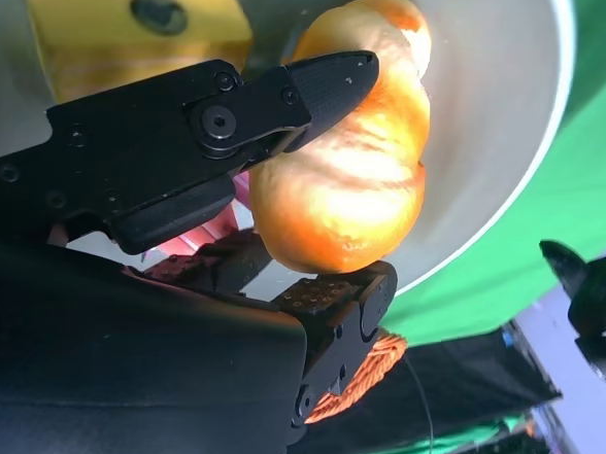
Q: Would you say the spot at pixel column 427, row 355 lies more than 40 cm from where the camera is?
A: Yep.
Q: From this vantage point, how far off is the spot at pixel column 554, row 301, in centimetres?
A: Roughly 247.8 cm.
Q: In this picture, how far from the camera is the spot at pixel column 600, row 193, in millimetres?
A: Roughly 372 mm.
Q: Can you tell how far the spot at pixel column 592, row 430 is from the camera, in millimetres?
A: Roughly 2274 mm.
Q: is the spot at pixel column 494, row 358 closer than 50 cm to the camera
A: Nope.
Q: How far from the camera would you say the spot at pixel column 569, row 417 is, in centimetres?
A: Roughly 240.6 cm.
